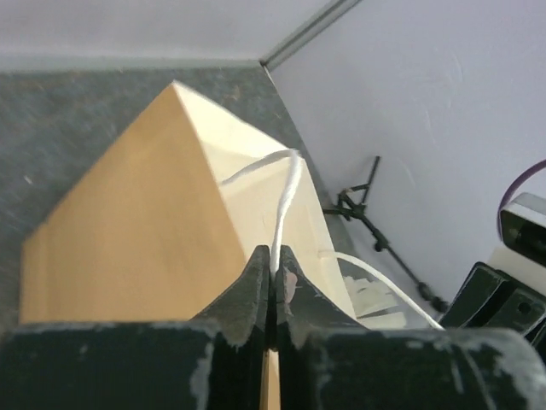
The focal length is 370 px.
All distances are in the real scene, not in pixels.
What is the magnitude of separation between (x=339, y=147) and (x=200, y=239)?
2.191 feet

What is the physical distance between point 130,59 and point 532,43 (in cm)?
63.1

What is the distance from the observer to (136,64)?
54.8 cm

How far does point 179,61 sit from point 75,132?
24.9cm

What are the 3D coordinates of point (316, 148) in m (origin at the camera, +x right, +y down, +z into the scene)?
(0.100, -0.129, 0.841)

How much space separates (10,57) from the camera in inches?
16.42

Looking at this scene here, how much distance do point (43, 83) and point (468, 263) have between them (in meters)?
0.778

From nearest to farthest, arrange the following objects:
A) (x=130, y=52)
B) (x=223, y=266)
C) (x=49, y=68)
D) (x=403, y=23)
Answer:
(x=223, y=266), (x=49, y=68), (x=130, y=52), (x=403, y=23)

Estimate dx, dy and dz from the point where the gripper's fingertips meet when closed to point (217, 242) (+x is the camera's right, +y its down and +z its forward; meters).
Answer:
(-0.027, -0.001, 0.030)

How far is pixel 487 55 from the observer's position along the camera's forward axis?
2.038 feet

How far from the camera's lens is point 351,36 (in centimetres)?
73.1

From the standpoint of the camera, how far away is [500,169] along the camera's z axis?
2.167 ft

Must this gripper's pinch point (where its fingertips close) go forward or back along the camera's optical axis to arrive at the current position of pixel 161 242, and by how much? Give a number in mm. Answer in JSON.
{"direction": "forward", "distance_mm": 54}

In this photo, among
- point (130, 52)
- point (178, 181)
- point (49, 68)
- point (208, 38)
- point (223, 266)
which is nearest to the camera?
point (223, 266)

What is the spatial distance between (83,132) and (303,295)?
444mm

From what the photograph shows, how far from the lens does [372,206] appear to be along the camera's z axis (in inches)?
31.93

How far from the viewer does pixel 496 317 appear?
0.244 m

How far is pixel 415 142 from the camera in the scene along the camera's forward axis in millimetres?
724

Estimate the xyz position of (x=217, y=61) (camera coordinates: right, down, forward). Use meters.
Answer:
(-0.104, -0.268, 0.693)

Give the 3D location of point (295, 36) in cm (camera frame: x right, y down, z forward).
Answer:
(4.7, -35.5, 77.5)

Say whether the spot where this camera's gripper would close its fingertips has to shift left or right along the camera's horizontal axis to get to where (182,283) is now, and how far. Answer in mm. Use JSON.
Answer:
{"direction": "left", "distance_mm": 47}

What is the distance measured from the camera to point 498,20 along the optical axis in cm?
59.9

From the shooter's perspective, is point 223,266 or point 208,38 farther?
point 208,38

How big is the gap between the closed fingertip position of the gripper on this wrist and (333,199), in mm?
688

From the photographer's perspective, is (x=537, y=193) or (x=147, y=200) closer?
(x=147, y=200)

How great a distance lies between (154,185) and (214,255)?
0.062m
